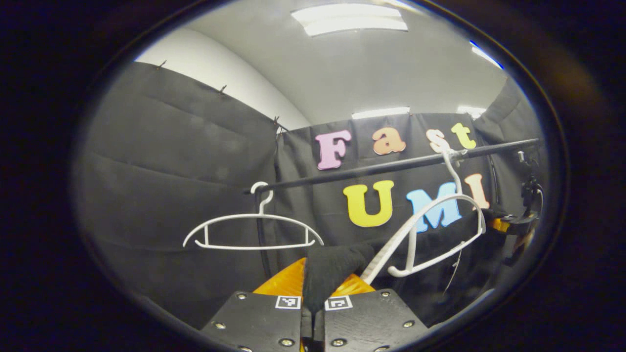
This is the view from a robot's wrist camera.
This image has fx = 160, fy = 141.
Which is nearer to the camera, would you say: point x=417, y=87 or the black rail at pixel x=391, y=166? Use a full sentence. In the comparison between point x=417, y=87 and the black rail at pixel x=391, y=166, the closer to the camera is the black rail at pixel x=391, y=166.
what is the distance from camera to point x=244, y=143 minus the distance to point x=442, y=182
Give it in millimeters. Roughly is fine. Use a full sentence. Relative to the camera, point x=244, y=143 is deeper than point x=442, y=182 by 273 mm.
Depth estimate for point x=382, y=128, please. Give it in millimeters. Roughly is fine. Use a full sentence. Seen from the camera, point x=382, y=128 lies at a depth of 1098 mm.
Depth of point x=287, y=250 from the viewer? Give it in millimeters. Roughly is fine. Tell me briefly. The z-distance from the camera to point x=287, y=250 is 954 mm.
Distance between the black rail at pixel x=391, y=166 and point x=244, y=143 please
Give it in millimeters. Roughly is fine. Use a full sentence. The estimated distance from point x=244, y=143 to the black rail at pixel x=391, y=166 is 1020 mm.
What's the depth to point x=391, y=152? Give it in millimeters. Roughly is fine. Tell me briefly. The depth of point x=391, y=152 is 996 mm.
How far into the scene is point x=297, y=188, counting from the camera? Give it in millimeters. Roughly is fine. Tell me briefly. The image puts point x=297, y=188 at a depth of 1135 mm.
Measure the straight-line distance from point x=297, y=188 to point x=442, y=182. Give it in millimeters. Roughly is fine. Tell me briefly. The straight-line distance between point x=297, y=188 and point x=442, y=182 is 1016 mm.
